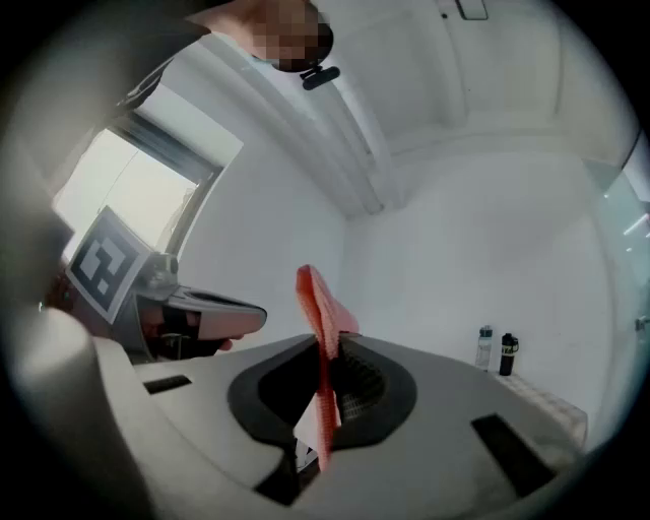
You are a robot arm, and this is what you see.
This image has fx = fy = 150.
[request] From the camera's point of view, which is nearer: the cloth seen at [320, 304] or the surface at [387, 136]? Reply in plain English.
[reply] The cloth seen at [320, 304] is nearer the lens.
[request] From this vantage point, how far off is the surface at [217, 140] in inches? Reply in plain English.
[reply] Somewhere near 21.1 inches.
[request] In this image, is the surface at [413, 298] over 60 inches away from the camera?
[reply] No
[request] Can you measure the cloth seen at [320, 304] to the surface at [217, 140] in inches? Reply in plain English.
[reply] My estimate is 35.1 inches.
[request] Could you tell me how far apart the surface at [413, 298] and the surface at [365, 356] really are in inches? Reply in plain English.
[reply] They're about 33.9 inches apart.
